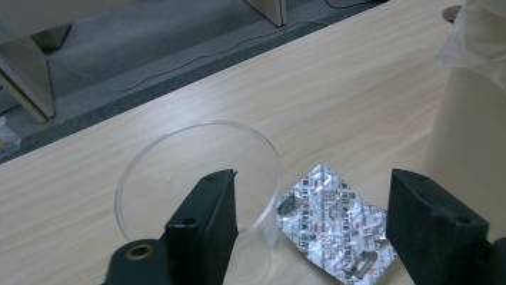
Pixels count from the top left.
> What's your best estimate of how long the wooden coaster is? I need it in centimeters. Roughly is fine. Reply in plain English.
I can't spot any wooden coaster.
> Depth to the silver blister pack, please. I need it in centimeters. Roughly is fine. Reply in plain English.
The silver blister pack lies at roughly 20 cm from the camera.
